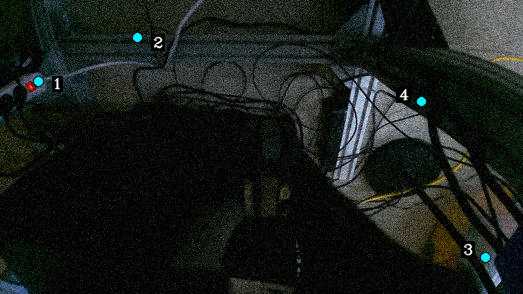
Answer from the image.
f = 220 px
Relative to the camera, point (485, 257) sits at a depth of 56.9 cm.
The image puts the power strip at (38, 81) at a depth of 54.9 cm.
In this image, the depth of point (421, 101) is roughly 25.5 cm.
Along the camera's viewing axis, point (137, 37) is 55.7 cm out.
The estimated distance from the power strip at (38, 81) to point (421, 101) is 81.7 cm.
